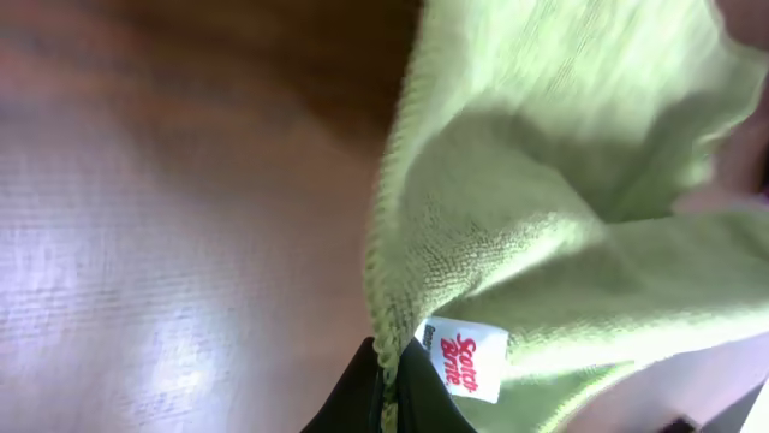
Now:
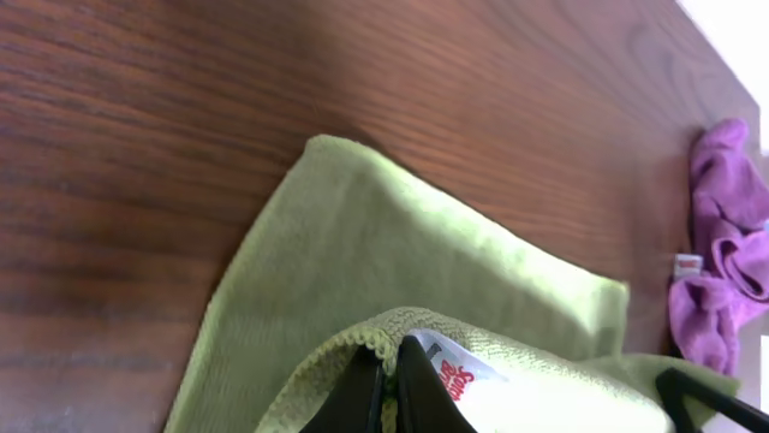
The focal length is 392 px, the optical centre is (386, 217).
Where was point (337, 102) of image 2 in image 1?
out of view
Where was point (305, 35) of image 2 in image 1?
out of view
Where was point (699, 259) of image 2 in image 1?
out of view
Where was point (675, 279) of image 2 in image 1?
out of view
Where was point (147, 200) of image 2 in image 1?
out of view
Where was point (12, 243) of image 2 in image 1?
out of view
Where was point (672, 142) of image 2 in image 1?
out of view
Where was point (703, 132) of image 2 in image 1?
out of view
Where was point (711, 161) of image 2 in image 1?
out of view
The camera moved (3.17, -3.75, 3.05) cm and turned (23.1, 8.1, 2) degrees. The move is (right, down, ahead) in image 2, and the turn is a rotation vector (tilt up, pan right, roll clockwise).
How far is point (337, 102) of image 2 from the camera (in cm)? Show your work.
Match in image 1: out of view, so can't triangulate
Depth: about 16.4 cm
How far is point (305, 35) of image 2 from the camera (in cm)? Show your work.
Match in image 1: out of view, so can't triangulate
Depth: about 15.6 cm
